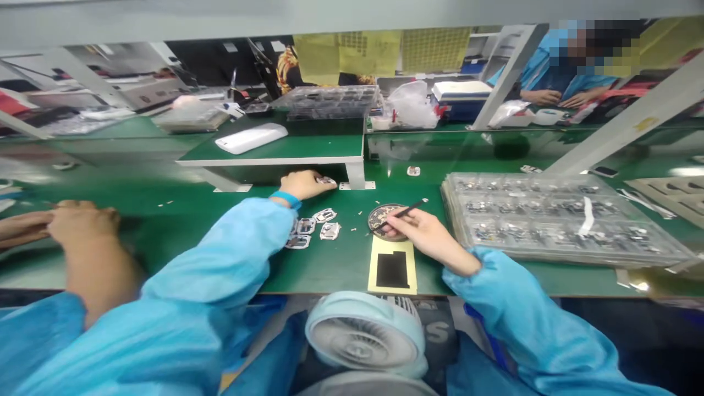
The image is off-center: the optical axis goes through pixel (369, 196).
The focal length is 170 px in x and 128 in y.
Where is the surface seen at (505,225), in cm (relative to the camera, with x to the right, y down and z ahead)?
(24.7, 7.0, 31.1)

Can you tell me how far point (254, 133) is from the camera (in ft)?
1.28

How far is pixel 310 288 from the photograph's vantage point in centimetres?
30.0

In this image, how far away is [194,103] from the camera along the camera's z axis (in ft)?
2.83

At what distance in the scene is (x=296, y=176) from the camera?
1.248 feet

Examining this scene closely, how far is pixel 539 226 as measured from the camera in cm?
29.9

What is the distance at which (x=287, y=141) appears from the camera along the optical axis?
0.42m

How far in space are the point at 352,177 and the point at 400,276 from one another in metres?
0.29

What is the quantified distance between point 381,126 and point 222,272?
767mm

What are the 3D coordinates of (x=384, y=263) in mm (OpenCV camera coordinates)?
(27, 170, 327)

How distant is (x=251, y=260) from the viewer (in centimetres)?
24.5

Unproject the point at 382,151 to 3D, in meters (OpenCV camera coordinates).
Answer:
(0.064, -0.296, 0.851)

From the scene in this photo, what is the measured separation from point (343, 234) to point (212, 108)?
1.08 metres

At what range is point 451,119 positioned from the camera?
0.74 metres

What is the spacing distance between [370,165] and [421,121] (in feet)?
1.10

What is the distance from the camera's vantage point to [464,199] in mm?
363
